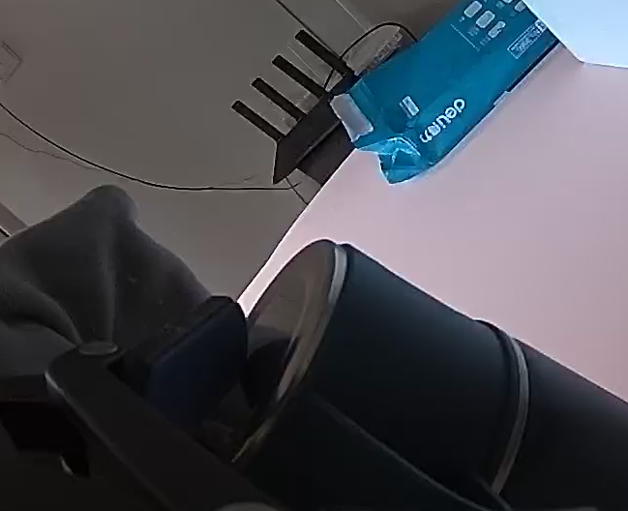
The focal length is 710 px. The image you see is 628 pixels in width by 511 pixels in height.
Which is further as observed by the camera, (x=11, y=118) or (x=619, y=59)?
(x=11, y=118)

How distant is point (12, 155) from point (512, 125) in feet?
4.969

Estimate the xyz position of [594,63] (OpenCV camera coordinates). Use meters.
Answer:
(0.247, -0.168, 0.586)

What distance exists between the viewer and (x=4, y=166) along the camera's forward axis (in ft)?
5.859

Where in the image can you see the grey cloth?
(84, 273)

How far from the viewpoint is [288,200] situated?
1.948 metres

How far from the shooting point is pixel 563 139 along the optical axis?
555mm

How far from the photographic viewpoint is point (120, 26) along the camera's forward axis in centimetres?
176.6

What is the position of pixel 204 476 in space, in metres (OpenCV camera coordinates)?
(-0.012, 0.023, 0.073)

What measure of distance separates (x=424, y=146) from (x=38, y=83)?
1.376m

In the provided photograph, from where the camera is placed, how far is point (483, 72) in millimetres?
691

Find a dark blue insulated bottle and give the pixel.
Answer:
[413, 370]

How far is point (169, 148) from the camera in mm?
1866

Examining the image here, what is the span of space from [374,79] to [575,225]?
387 mm

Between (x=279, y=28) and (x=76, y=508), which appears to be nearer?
(x=76, y=508)

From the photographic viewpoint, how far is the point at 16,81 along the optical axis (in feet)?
5.723

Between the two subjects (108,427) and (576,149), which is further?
(576,149)

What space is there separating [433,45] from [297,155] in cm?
95.0

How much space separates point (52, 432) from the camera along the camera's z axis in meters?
0.091
